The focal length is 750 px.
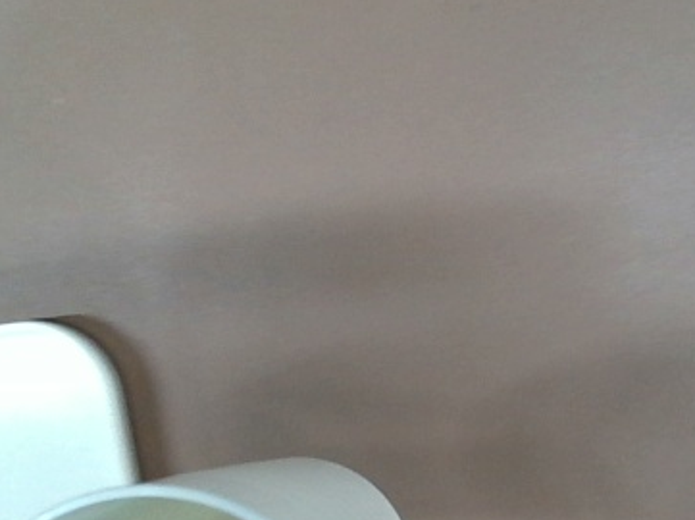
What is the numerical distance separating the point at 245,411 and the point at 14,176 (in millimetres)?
130

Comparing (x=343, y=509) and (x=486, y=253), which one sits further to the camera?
(x=486, y=253)

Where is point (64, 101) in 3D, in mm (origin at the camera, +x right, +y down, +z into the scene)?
(-107, -60, 308)

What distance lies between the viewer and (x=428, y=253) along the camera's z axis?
0.896 ft

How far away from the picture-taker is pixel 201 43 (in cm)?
29.3

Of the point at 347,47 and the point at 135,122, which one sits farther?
the point at 135,122

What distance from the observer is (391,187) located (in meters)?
0.276

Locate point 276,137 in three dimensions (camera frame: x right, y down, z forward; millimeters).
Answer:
(-25, -44, 287)

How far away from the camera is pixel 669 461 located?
252mm

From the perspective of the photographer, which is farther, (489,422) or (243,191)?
(243,191)

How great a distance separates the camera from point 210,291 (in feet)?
0.971

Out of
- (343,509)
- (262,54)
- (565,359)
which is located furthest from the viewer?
(262,54)

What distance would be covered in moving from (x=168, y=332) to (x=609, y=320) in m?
0.169

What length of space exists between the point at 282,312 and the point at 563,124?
0.124 meters

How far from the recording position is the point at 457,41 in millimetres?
268

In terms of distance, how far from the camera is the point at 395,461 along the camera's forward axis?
0.916ft

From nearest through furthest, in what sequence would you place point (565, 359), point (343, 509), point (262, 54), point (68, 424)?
point (343, 509), point (565, 359), point (262, 54), point (68, 424)

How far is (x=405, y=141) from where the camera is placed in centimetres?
27.4

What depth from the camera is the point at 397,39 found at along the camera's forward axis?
273 mm

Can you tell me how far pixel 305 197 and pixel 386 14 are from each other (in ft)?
0.233

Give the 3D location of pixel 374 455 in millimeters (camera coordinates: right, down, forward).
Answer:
(10, 75, 281)

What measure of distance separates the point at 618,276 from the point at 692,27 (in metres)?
0.087

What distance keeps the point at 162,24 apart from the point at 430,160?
113 millimetres
